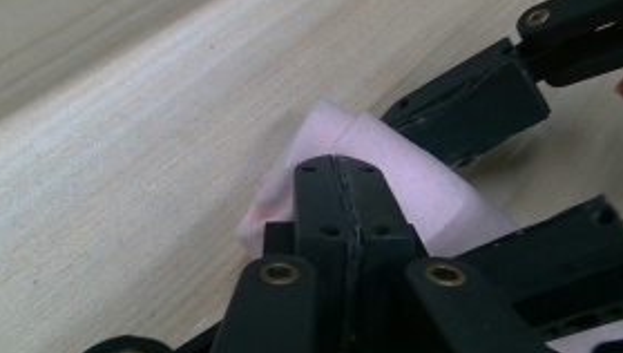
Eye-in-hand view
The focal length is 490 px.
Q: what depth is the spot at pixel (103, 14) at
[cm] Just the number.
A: 13.5
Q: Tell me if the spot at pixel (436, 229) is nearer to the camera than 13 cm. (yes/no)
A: yes
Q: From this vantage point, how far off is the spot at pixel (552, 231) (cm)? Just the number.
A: 8.1
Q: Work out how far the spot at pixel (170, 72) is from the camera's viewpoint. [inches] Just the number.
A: 5.3
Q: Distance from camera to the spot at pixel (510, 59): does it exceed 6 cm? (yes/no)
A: yes
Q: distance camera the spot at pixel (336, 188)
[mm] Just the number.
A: 77
